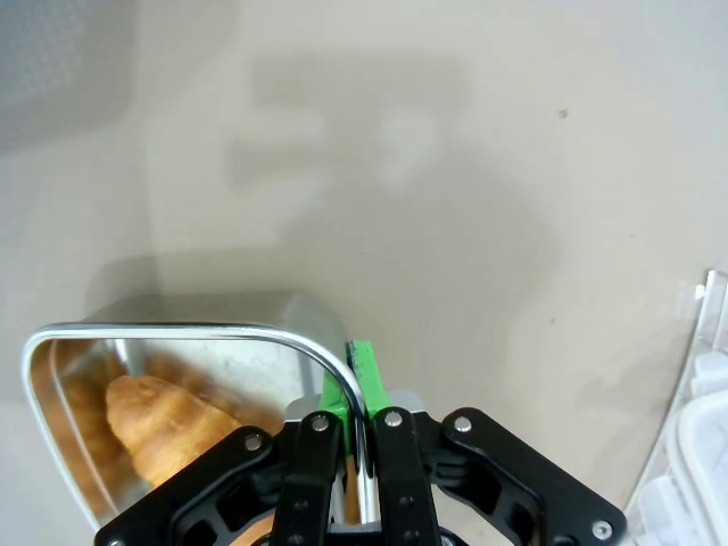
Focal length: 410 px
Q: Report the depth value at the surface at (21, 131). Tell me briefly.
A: About 13.7 cm.
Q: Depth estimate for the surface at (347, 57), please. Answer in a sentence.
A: I'd estimate 13.6 cm.
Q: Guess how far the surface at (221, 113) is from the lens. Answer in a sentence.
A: That's 14.1 cm.
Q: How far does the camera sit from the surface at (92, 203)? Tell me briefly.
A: Approximately 15.0 cm.
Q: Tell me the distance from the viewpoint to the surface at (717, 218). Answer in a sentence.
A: It's roughly 15.5 cm from the lens.
